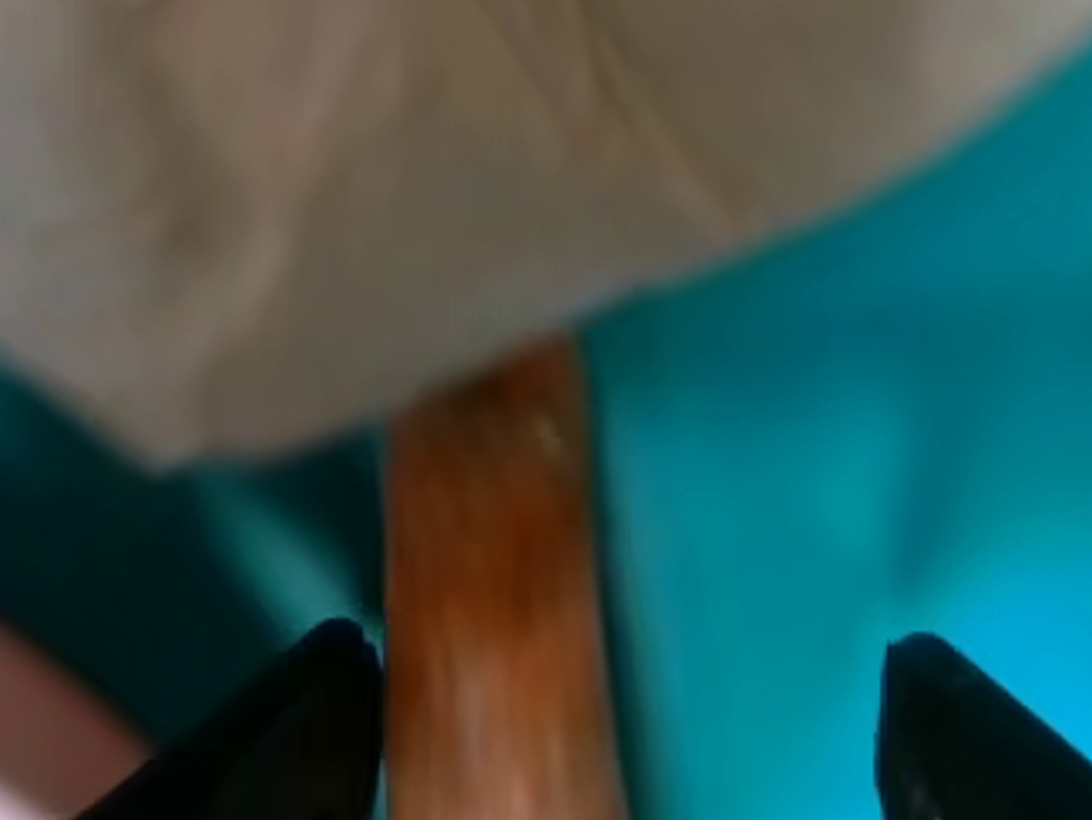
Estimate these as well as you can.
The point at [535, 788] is 1.6 cm above the table.
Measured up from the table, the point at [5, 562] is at 0.0 cm.
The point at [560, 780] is 1.5 cm above the table.
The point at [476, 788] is 1.7 cm above the table.
